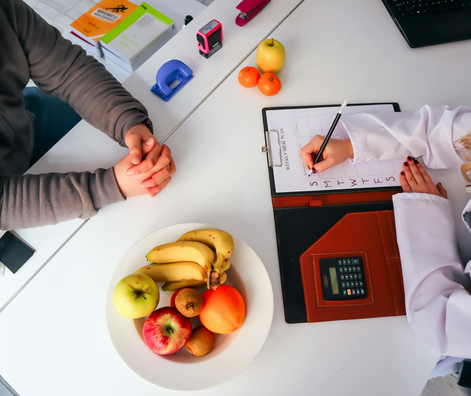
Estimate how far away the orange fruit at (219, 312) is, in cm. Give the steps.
Endpoints: (223, 284), (223, 334)
Physical size ~ 8.7 cm
Size in pixels = 334 - 284 = 50 px
Focal length ~ 300 px
Distance from the camera = focal length * physical size / size in pixels = 300 * 8.7 / 50 = 52.2 cm
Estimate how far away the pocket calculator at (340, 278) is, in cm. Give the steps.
Endpoints: (320, 278), (365, 278)
Physical size ~ 9.5 cm
Size in pixels = 365 - 320 = 45 px
Distance from the camera = focal length * physical size / size in pixels = 300 * 9.5 / 45 = 63.3 cm
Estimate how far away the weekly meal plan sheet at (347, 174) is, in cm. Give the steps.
Endpoints: (272, 165), (403, 159)
Physical size ~ 33.7 cm
Size in pixels = sqrt((403 - 272)**2 + (165 - 159)**2) = 131 px
Distance from the camera = focal length * physical size / size in pixels = 300 * 33.7 / 131 = 77.2 cm
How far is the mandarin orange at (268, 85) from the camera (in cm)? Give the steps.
Endpoints: (257, 84), (281, 84)
Physical size ~ 6.5 cm
Size in pixels = 281 - 257 = 24 px
Distance from the camera = focal length * physical size / size in pixels = 300 * 6.5 / 24 = 81.2 cm
